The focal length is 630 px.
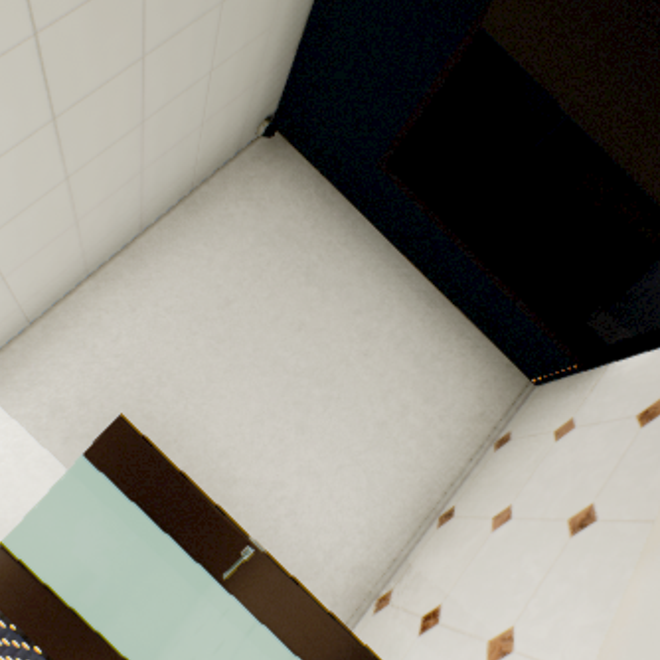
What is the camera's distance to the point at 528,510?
11.9 feet

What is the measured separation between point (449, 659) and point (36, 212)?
3011 millimetres

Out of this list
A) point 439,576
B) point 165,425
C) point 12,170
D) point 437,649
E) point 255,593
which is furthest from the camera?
point 165,425

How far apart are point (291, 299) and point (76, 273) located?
1.52 metres

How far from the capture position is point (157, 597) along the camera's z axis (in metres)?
3.97

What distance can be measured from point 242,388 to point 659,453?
105 inches

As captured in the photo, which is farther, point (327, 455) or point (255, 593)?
point (327, 455)

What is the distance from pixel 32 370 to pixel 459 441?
3.11 m

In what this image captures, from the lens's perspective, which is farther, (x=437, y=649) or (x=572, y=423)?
(x=572, y=423)

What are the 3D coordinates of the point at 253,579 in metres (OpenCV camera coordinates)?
(-0.43, 1.43, 3.52)

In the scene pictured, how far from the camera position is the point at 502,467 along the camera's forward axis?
4410 millimetres

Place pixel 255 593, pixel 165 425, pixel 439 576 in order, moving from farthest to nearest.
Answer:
pixel 165 425 → pixel 439 576 → pixel 255 593

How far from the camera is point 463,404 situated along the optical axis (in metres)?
4.96

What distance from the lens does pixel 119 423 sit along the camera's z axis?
3.49 meters

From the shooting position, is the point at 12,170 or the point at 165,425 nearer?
the point at 12,170

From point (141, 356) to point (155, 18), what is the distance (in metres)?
2.30

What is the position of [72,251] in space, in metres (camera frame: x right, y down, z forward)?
(-1.57, -0.46, 3.85)

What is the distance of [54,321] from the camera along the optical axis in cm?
426

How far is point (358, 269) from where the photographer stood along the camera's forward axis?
5.02 m

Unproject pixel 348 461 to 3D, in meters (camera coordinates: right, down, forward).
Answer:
(0.13, 0.97, 4.57)

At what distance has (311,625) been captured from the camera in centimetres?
352

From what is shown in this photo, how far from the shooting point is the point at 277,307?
4.74 metres

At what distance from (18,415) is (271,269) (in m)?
2.02
